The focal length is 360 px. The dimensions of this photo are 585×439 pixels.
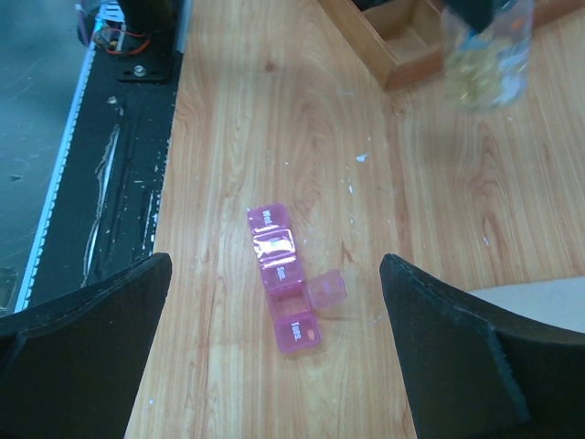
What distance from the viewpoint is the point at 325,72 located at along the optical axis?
1.493 ft

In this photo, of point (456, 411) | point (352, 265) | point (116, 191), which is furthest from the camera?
point (116, 191)

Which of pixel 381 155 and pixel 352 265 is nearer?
pixel 352 265

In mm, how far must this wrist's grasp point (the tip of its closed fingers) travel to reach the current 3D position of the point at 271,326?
214

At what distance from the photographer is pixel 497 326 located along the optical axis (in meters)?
0.075

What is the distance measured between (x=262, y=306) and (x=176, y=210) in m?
0.140

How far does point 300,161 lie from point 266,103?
0.091 meters

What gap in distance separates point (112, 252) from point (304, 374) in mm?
231

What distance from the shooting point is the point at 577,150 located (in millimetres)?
411

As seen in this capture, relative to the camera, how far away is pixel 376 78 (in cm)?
44.7

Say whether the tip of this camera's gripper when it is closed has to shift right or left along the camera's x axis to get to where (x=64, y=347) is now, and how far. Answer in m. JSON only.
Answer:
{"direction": "left", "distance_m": 0.046}

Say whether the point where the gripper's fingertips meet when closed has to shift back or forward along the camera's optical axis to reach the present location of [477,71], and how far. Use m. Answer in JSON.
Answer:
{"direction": "forward", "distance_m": 0.089}

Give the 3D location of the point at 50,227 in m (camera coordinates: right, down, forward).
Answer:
(-0.257, 0.011, 0.379)

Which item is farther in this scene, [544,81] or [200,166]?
[544,81]

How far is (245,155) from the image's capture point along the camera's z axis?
1.352 ft

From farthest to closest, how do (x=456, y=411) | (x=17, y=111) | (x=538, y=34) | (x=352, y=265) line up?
(x=538, y=34) → (x=17, y=111) → (x=352, y=265) → (x=456, y=411)

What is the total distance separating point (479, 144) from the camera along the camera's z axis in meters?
0.415

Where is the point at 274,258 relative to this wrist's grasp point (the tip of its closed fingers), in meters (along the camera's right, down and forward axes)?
(-0.008, 0.020, 0.196)

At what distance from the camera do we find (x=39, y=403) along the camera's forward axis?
0.242 feet

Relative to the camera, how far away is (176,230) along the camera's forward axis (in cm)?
38.0

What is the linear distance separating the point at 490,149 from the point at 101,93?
0.477 m

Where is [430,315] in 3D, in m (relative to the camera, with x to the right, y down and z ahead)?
(0.039, 0.027, 0.099)

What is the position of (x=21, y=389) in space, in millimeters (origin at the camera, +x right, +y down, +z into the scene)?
(-52, 34, 69)

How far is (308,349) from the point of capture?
33.7 cm

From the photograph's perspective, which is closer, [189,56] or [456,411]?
[456,411]

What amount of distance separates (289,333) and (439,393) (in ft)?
0.778

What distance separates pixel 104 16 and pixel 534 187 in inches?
23.44
